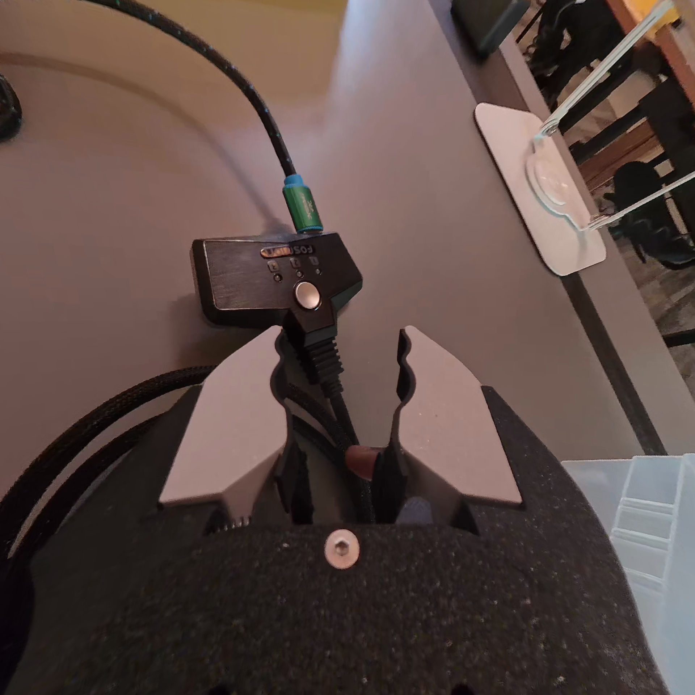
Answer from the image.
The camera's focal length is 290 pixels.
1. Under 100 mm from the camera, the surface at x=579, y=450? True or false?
false
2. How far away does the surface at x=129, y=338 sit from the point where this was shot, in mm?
Around 139 mm.
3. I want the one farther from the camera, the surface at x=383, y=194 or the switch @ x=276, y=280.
I think the surface at x=383, y=194.
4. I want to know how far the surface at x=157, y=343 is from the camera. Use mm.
It's about 144 mm away.
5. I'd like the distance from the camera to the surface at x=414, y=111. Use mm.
I'd estimate 289 mm.
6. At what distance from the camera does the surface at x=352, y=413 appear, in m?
Its depth is about 0.179 m.
